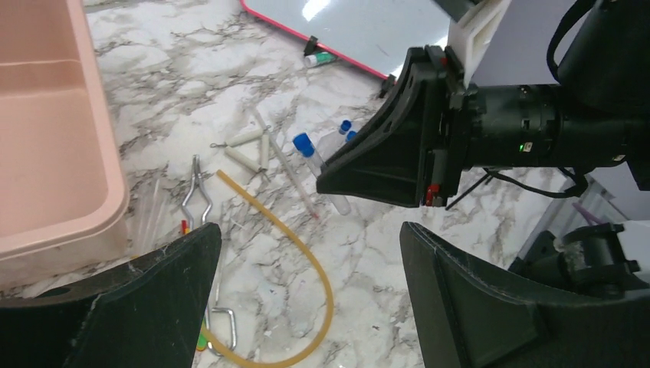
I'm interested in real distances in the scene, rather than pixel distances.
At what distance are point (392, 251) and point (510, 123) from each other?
0.293 metres

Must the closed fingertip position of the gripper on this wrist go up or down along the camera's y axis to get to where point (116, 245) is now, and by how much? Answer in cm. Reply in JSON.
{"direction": "down", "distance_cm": 3.8}

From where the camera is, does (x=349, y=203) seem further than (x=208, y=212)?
Yes

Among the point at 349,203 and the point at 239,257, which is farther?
the point at 349,203

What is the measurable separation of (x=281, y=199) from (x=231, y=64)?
0.815 ft

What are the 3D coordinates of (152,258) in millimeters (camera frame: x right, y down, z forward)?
(-52, 21, 98)

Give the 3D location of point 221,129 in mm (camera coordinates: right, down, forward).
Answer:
(-152, -82, 470)

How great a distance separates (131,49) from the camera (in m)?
0.487

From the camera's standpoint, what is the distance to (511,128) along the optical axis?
203 millimetres

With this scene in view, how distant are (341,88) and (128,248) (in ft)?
1.336

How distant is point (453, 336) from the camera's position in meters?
0.091

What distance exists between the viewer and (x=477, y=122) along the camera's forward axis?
20.3 centimetres

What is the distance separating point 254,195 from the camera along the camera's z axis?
1.443ft

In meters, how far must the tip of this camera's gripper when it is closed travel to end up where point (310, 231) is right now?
0.294

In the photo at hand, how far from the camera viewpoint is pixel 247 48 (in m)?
0.558

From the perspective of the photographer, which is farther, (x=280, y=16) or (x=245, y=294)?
(x=280, y=16)

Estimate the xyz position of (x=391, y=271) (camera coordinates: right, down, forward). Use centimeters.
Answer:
(8.6, 11.4, 45.0)

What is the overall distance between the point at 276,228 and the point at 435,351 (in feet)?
1.111

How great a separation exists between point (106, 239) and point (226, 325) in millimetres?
152

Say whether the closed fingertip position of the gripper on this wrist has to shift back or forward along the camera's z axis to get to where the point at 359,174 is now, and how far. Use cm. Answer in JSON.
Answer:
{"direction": "forward", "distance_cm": 10.2}

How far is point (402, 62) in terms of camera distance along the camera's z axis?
57.9 cm

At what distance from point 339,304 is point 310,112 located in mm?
297

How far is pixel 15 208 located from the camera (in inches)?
13.69

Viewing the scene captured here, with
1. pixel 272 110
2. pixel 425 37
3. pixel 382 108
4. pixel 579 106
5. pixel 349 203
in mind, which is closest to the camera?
pixel 579 106

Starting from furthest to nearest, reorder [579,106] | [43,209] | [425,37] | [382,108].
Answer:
1. [425,37]
2. [43,209]
3. [382,108]
4. [579,106]

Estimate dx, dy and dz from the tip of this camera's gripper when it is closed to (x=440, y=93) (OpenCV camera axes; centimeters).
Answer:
(7.2, -7.3, 4.3)

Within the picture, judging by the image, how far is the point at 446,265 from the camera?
0.314 feet
